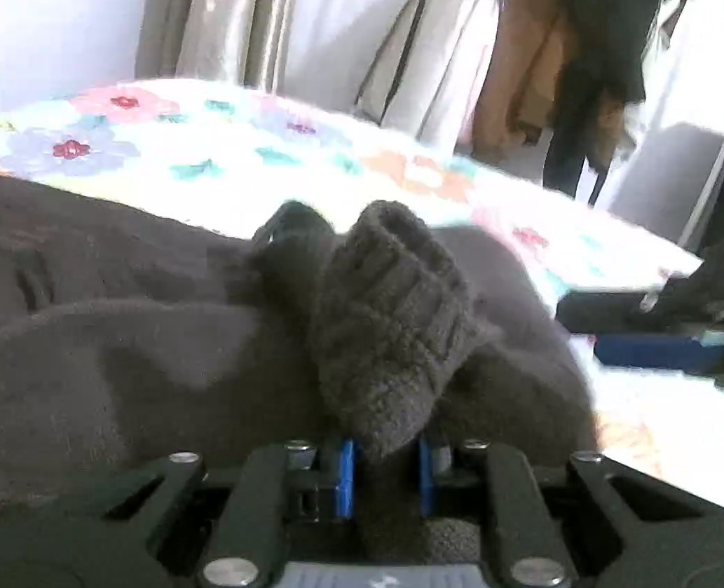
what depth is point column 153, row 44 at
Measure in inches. Around 49.1 in.
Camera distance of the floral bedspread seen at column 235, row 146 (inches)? Around 22.4 in.
